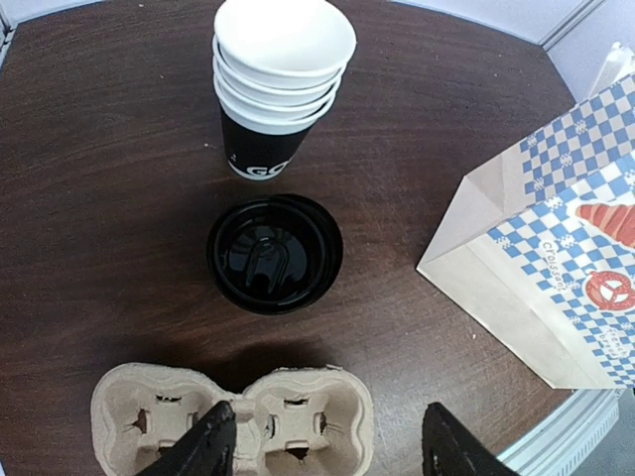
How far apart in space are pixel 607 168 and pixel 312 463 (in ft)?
0.983

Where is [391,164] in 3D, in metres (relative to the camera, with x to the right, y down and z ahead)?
(0.073, -0.094, 0.362)

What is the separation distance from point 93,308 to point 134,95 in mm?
223

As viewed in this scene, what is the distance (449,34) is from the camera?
0.492m

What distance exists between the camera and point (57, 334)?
219mm

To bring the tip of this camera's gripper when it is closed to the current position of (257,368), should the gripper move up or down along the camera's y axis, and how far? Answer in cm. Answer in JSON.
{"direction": "down", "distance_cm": 4.9}

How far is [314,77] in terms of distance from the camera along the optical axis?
170 mm

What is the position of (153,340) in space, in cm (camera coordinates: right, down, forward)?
(-14.4, 7.7, 24.6)

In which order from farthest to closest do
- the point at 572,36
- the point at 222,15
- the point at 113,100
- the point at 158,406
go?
the point at 572,36, the point at 113,100, the point at 158,406, the point at 222,15

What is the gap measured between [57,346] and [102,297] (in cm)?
6.5

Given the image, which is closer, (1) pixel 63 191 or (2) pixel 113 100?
(1) pixel 63 191

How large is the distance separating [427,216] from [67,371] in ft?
1.276

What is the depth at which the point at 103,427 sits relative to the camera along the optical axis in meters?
0.179

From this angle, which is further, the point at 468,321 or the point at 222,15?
the point at 468,321

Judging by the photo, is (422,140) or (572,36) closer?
(422,140)

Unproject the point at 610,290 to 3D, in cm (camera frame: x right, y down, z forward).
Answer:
(22.1, 3.3, 19.3)

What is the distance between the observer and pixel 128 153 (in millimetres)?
278

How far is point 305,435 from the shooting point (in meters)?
0.262

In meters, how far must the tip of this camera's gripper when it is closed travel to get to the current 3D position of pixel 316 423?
0.200

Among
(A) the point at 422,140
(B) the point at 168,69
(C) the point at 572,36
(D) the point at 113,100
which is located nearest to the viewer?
(D) the point at 113,100

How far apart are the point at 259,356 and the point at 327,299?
0.262ft

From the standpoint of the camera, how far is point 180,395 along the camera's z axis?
0.232 meters

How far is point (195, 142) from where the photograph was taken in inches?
11.85

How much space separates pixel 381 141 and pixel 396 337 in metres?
0.217

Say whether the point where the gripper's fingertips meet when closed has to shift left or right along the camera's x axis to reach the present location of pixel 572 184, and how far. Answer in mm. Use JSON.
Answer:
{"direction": "right", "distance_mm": 151}

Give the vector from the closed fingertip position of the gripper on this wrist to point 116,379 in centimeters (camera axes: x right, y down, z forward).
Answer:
(-14.9, 4.0, 9.9)

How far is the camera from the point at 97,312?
9.30 inches
